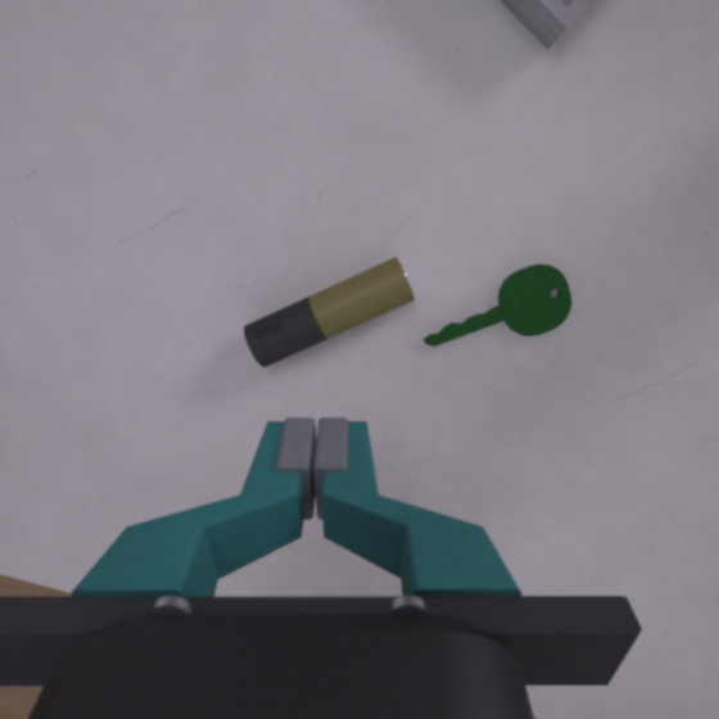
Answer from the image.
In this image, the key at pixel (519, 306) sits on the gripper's right.
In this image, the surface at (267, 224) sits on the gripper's left.
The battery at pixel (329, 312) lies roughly three inches from the fingertips.
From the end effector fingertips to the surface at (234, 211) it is four inches.
